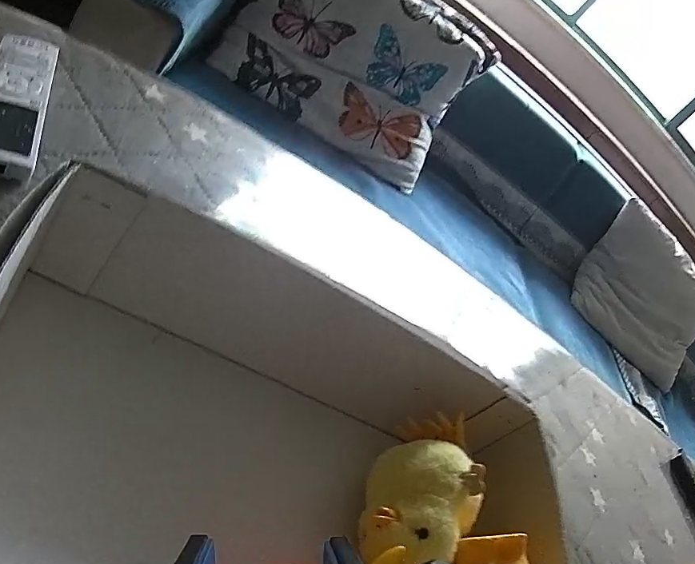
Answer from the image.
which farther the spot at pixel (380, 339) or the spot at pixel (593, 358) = the spot at pixel (593, 358)
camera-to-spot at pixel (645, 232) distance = 74 inches
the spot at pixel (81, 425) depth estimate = 8 inches
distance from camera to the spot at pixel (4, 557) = 6 inches
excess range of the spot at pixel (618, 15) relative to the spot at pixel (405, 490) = 80 inches
